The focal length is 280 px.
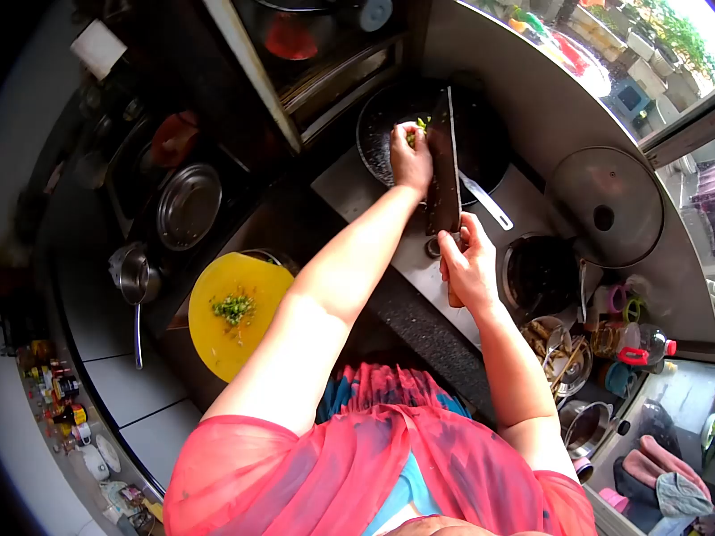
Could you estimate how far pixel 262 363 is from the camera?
233mm

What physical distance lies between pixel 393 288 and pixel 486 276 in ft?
1.054

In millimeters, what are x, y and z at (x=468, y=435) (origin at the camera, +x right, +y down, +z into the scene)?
(117, 183, 240)

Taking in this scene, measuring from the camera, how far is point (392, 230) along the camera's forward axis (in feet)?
1.160

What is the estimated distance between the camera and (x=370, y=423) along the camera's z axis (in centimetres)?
26.9

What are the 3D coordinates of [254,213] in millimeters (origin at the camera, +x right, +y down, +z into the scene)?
(-278, -146, 697)

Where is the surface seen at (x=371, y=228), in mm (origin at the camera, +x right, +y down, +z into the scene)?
(16, -47, 333)

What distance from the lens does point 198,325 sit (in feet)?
2.149

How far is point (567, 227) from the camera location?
21.61 inches

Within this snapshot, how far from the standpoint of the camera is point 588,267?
0.631 m

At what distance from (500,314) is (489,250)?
81 millimetres

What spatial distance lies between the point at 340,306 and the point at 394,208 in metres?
0.143

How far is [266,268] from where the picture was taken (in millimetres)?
671

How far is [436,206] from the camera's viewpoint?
0.386 m

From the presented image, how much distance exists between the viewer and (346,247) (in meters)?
0.322
